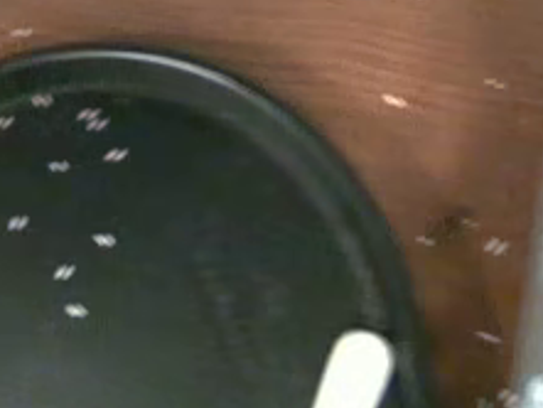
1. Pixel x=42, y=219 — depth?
About 0.408 meters.
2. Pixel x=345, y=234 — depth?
About 0.368 meters.
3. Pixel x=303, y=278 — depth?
About 0.367 meters.
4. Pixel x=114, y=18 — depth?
About 0.445 meters.
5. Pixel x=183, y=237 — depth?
About 0.387 meters.
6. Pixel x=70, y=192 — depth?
About 0.409 meters.
